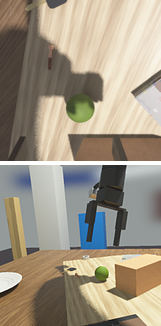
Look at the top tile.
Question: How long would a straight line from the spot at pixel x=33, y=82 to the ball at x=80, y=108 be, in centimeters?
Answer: 9.3 centimeters

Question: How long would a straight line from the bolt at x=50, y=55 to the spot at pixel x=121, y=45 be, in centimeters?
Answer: 9.5 centimeters

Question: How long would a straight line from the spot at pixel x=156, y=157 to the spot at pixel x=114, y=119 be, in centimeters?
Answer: 7.4 centimeters

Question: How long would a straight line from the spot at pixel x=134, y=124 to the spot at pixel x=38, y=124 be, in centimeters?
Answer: 15.5 centimeters

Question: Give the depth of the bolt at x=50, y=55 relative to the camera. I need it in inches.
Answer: 10.1 inches

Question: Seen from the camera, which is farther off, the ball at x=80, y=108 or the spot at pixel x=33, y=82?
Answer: the spot at pixel x=33, y=82

